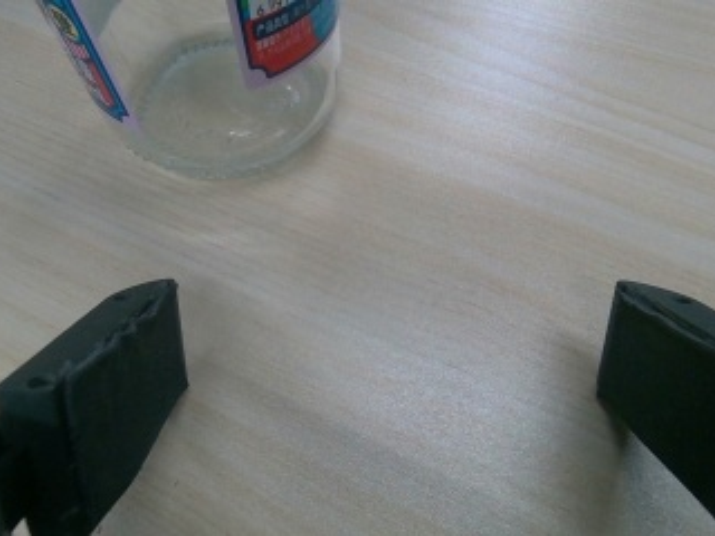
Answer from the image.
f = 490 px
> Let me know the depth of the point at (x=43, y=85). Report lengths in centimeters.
Its depth is about 14.3 centimeters.
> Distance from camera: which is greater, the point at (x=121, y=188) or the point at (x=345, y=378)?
The point at (x=121, y=188) is deeper.
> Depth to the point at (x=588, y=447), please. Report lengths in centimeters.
Approximately 9.8 centimeters.
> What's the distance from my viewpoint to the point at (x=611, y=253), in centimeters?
Roughly 12.0 centimeters from the viewpoint.
